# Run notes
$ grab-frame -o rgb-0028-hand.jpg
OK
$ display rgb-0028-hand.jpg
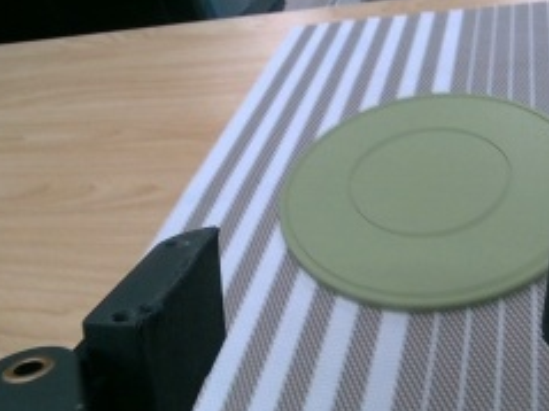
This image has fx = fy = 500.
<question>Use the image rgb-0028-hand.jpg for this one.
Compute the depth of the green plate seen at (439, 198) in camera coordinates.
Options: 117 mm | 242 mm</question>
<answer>242 mm</answer>
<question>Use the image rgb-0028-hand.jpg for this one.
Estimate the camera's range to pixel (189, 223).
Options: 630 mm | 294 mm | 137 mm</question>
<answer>294 mm</answer>
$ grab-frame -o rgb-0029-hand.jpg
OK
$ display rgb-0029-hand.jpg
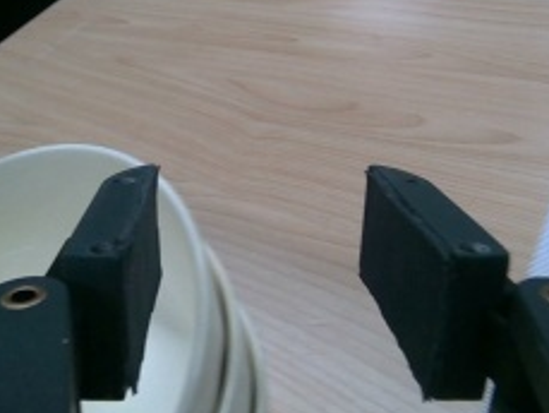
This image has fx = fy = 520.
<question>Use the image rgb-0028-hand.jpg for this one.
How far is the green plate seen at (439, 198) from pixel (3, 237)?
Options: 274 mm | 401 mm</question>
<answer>274 mm</answer>
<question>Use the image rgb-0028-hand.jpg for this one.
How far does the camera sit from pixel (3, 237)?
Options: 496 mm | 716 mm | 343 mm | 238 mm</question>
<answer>343 mm</answer>
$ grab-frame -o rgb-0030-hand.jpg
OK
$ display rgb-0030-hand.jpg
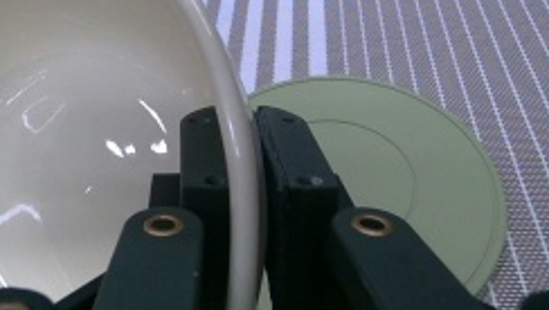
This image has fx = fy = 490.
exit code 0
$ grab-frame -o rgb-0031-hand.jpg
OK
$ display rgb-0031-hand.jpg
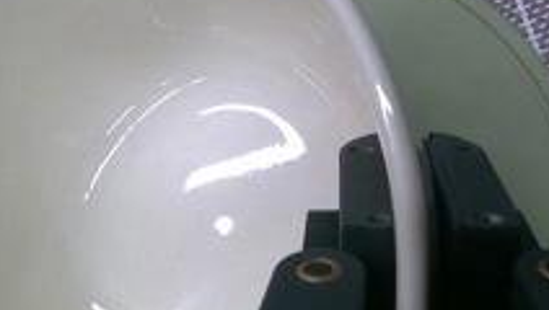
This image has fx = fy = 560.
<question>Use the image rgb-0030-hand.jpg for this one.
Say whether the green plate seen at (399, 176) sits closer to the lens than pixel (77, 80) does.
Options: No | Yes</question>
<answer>No</answer>
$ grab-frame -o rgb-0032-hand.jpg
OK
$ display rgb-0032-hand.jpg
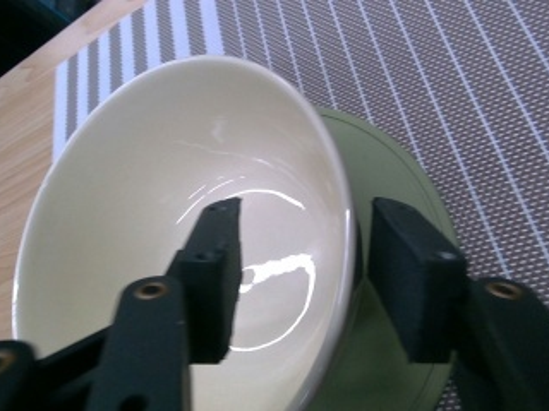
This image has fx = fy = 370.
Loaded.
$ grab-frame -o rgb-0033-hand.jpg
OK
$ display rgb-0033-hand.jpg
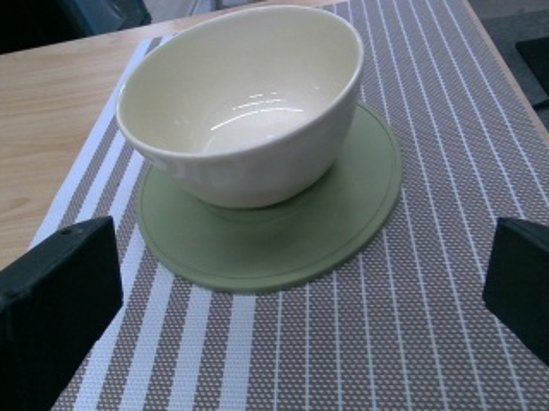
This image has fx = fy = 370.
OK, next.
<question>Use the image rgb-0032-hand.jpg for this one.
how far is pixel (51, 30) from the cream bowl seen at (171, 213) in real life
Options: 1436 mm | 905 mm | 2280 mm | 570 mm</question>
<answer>1436 mm</answer>
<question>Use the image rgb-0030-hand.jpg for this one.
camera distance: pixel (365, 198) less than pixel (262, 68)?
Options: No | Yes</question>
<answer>Yes</answer>
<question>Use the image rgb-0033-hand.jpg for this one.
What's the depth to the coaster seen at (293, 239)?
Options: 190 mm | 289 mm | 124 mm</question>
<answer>190 mm</answer>
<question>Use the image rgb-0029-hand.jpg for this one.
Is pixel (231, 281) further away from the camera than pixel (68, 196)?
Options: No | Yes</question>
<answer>Yes</answer>
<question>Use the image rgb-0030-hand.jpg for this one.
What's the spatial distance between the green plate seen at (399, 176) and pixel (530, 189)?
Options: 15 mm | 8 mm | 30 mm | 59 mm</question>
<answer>59 mm</answer>
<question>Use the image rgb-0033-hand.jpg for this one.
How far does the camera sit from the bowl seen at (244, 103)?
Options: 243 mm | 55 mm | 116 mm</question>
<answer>243 mm</answer>
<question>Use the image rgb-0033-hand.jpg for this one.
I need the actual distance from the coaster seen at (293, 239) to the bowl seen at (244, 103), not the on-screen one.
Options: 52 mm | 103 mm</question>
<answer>103 mm</answer>
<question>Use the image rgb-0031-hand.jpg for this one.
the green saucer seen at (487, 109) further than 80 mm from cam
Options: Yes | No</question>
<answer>Yes</answer>
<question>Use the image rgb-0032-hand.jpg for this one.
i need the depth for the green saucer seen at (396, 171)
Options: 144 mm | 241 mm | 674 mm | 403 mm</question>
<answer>144 mm</answer>
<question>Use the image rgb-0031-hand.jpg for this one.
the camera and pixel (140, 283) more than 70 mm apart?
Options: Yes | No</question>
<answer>Yes</answer>
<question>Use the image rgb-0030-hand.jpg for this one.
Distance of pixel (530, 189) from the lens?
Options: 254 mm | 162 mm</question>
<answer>254 mm</answer>
